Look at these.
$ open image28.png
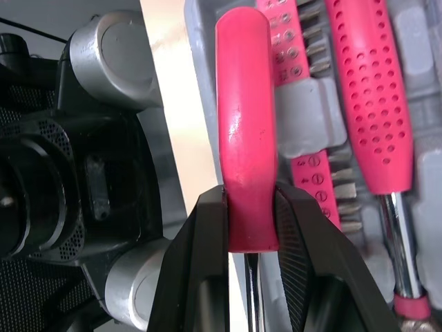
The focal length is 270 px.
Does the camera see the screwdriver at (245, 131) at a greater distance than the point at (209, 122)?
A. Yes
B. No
B
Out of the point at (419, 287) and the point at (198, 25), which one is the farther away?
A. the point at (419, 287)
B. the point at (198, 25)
B
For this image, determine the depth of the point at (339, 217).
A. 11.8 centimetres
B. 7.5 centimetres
A
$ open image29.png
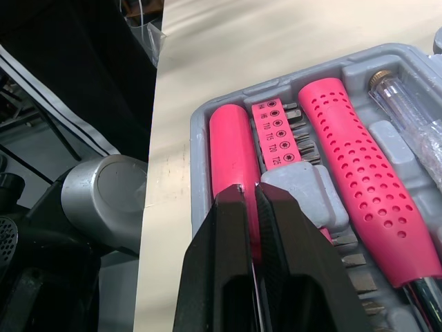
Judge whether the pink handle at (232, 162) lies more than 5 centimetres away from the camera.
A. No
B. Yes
B
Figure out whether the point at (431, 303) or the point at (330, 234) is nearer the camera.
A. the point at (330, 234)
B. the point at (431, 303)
B
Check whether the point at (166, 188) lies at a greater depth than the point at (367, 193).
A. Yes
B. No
A
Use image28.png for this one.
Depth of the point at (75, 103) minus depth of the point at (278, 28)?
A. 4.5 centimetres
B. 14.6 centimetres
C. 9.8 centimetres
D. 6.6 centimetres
B
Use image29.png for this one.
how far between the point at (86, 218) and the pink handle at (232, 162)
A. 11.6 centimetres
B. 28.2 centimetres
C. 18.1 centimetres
C
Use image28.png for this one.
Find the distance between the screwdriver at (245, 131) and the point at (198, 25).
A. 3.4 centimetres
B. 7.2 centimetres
B
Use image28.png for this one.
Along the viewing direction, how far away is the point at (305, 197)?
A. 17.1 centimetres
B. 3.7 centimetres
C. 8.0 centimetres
C
